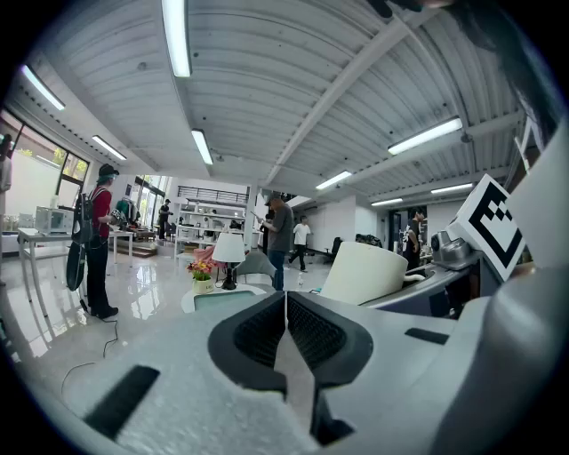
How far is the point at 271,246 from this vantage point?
6.007 feet

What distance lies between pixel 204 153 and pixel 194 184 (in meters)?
2.763

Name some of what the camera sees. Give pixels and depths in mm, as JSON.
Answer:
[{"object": "cup", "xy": [367, 275], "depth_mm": 110}]

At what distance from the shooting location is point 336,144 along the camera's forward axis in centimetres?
236.7

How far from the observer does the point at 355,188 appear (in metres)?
4.402

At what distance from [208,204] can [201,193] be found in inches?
42.53

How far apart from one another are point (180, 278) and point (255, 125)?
3.240 m

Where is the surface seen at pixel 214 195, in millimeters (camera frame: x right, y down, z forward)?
(-2639, -1148, 4542)

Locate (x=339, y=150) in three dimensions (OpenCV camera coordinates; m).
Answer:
(1.133, -1.646, 2.553)

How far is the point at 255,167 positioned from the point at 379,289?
13.327 ft

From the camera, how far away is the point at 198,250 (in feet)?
7.826

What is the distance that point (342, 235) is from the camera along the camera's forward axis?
5.099m

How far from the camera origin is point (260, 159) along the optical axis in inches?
123.45

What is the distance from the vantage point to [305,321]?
79 mm

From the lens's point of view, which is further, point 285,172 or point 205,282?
point 285,172

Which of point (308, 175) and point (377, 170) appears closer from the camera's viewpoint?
point (377, 170)

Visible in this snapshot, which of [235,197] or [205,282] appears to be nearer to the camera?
[205,282]

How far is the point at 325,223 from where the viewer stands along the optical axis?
227.13 inches
